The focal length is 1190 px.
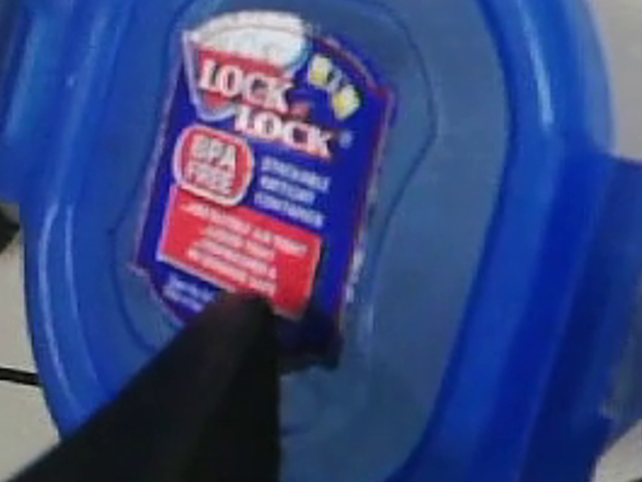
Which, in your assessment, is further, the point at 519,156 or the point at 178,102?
the point at 178,102

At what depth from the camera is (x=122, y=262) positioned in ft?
0.449

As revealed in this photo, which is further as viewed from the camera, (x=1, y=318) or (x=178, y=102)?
(x=1, y=318)

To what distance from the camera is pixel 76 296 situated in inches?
5.53

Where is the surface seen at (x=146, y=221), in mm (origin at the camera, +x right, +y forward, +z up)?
(-19, 134, 2)

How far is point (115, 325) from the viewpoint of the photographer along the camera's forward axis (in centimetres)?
13.7

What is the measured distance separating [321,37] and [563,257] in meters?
0.033

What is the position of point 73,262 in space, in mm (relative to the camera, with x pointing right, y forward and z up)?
(-28, 141, -2)

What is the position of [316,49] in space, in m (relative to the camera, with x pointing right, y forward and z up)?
(-0.001, 0.118, 0.019)

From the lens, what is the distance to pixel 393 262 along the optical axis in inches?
4.45

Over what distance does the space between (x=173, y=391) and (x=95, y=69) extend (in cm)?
5.5

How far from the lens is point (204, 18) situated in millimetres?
128

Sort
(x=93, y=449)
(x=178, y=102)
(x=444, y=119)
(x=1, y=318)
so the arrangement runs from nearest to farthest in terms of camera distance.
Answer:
(x=93, y=449)
(x=444, y=119)
(x=178, y=102)
(x=1, y=318)

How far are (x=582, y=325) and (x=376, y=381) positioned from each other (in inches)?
0.81

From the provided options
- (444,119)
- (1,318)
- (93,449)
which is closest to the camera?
(93,449)

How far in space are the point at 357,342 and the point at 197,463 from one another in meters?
0.031

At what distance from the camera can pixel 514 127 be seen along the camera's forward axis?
104 millimetres

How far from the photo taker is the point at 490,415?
4.19 inches

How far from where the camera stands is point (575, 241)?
0.104 m

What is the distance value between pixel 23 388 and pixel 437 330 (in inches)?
14.10

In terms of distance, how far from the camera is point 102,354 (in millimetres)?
138

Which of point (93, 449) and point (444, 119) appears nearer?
point (93, 449)
